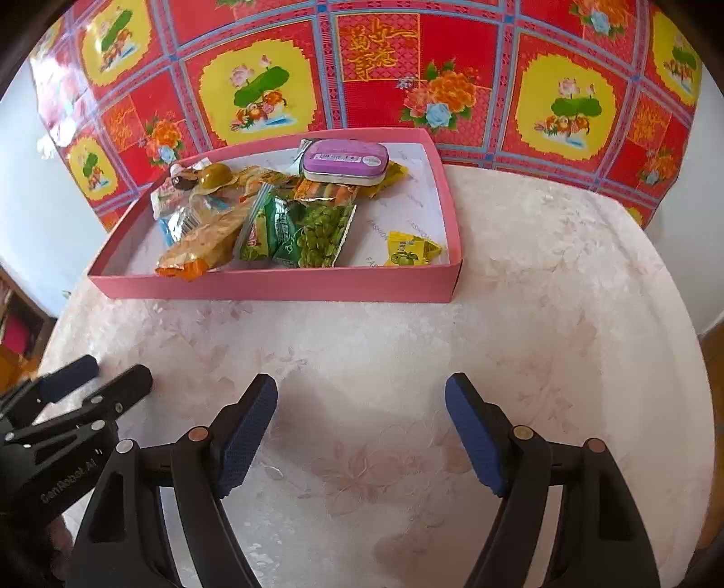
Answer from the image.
(1) Measure how far point (208, 127) and the small yellow candy located at (410, 251) are from each other. Answer in a sentence.
Solution: The distance is about 249mm.
(2) Find the distance between the purple tin located at (344, 160) and the camera. Tell me briefly.
Solution: 167mm.
(3) Based on this photo, what's the distance between the purple tin located at (344, 160) and point (179, 175)? Tell me briefly.
Solution: Approximately 143mm.
(4) In the actual world, point (308, 280) is how far from point (212, 309)? Tell me briefly.
Solution: Somewhere around 72mm.
(5) Depth-wise, which is further back, point (179, 175) or point (253, 429)? Answer in a sentence.
Solution: It's point (179, 175).
